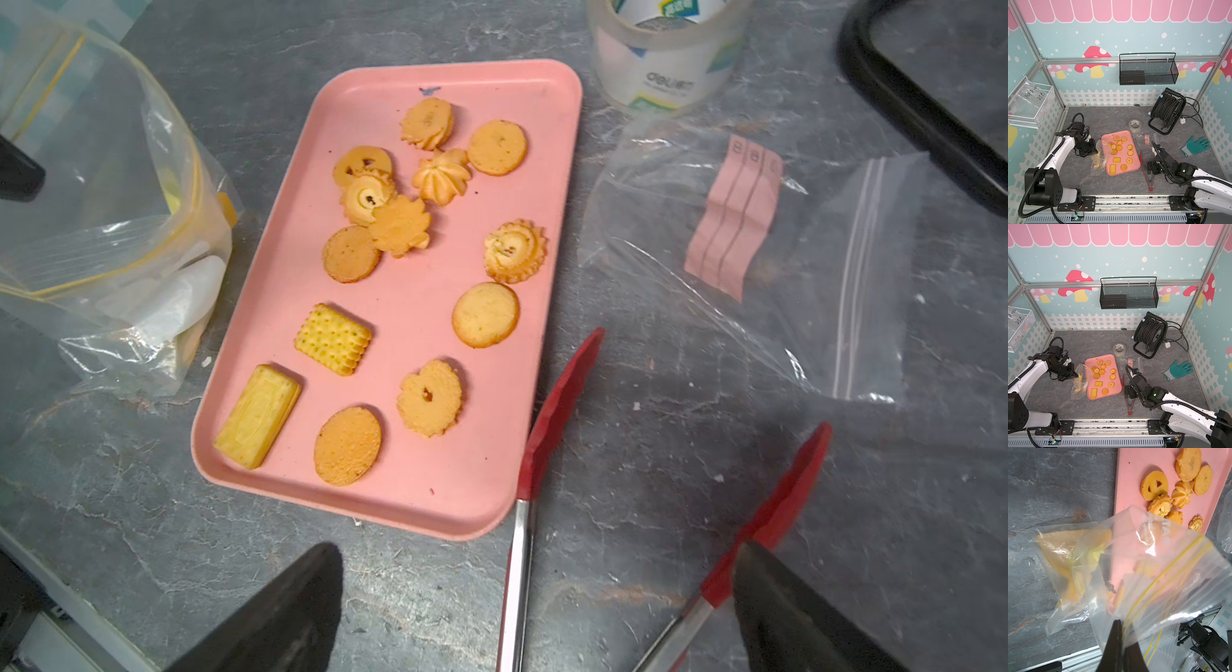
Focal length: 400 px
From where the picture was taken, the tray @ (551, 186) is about 27.2 cm away.
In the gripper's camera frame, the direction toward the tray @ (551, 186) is up.
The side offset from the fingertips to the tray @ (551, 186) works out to 0.7 cm right.
